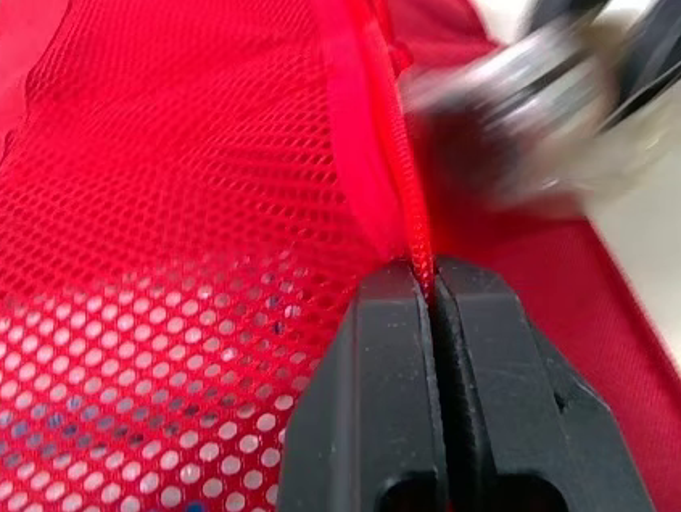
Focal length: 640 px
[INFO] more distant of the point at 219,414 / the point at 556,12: The point at 556,12.
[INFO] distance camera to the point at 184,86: 17.9 centimetres.
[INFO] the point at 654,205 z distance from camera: 13.4 centimetres.
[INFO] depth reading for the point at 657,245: 12.9 centimetres.
